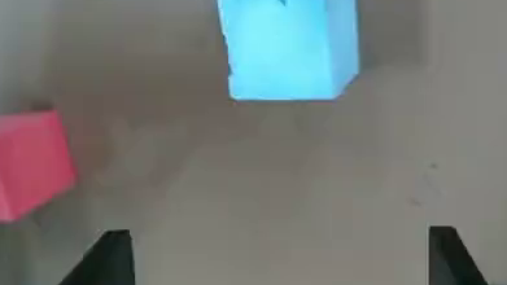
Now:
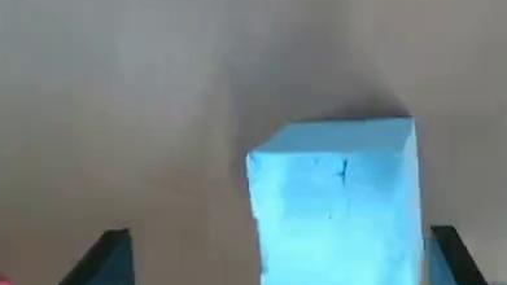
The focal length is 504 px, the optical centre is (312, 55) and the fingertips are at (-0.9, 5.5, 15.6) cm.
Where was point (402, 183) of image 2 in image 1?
[331, 10]
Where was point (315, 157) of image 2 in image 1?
out of view
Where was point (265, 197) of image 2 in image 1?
[230, 19]
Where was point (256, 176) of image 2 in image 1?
[223, 4]
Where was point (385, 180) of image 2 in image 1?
[315, 6]
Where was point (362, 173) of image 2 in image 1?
[299, 0]
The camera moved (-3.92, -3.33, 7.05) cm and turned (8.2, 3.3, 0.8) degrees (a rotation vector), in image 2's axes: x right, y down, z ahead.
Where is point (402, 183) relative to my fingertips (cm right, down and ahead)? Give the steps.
Same point in image 1: (331, 10)
Lens distortion: small
With the camera's turn undone = (331, 10) rotated by (-8.2, -3.3, -0.8) degrees = (302, 82)
Shift in y = 82 - 183 = -101 px
Pixels from centre = 82 - 55 = 27 px
Depth = (focal length · move down - pixels from centre · move ahead) / shift = (504 · (-3.33) - 27 · 7.05) / (-101) = (-1678.32 - 190.35) / (-101) = -1868.67 / (-101) = 18.5 cm
Right of the camera = (x - centre x) · depth / focal length = (402 - 312) · 18.5 / 504 = 3.3 cm
Down from the camera = (y - centre y) · depth / focal length = (183 - 55) · 18.5 / 504 = 4.7 cm
From the fingertips = (right, down, depth) - fingertips = (3.3, 4.7, 18.5) - (-0.9, 5.5, 15.6) = (4.2, -0.8, 2.9) cm
Would closing now pinch that exact spot? no
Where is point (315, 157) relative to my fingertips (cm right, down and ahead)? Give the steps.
Same point in image 1: out of view, so can't triangulate
Estimated depth ≈ 18.3 cm
Right of the camera = (x - centre x) · depth / focal length = (315 - 312) · 18.3 / 504 = 0.1 cm
Down from the camera = (y - centre y) · depth / focal length = (157 - 55) · 18.3 / 504 = 3.7 cm
From the fingertips = (right, down, depth) - fingertips = (0.1, 3.7, 18.3) - (-0.9, 5.5, 15.6) = (1.0, -1.8, 2.7) cm
Would closing now pinch that exact spot? no
